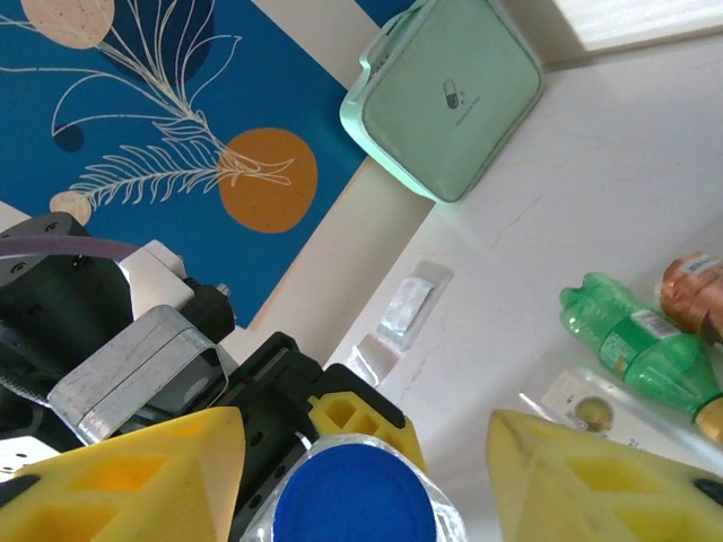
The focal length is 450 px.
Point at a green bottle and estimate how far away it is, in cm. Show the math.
Position in the image: (661, 360)
Edges: (629, 384), (672, 324)
Size in the image = sqrt((672 - 629)**2 + (384 - 324)**2) = 74 px
True size ~ 5.5 cm
Distance from the camera = focal length * true size / size in the image = 450 * 5.5 / 74 = 33.4 cm
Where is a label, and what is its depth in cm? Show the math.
Position in the image: (644, 328)
Edges: (604, 364), (662, 317)
Size in the image = sqrt((662 - 604)**2 + (364 - 317)**2) = 75 px
True size ~ 5.5 cm
Distance from the camera = focal length * true size / size in the image = 450 * 5.5 / 75 = 33.0 cm
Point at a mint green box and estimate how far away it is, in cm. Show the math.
Position in the image: (447, 84)
Edges: (375, 38), (508, 138)
Size in the image = sqrt((508 - 375)**2 + (138 - 38)**2) = 166 px
True size ~ 24.8 cm
Distance from the camera = focal length * true size / size in the image = 450 * 24.8 / 166 = 67.2 cm
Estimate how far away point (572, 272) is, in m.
0.476
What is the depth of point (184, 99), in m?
0.611
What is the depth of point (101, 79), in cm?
56.6
